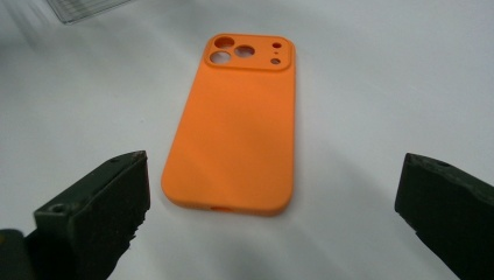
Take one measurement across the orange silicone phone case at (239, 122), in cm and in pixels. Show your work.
Physical size ≈ 7.3 cm
Edges: (182, 116), (293, 128)
Size in the image = √((293 - 182)² + (128 - 116)²) = 112 px
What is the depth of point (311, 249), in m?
0.13
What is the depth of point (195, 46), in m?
0.23
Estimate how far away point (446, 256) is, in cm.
7.1
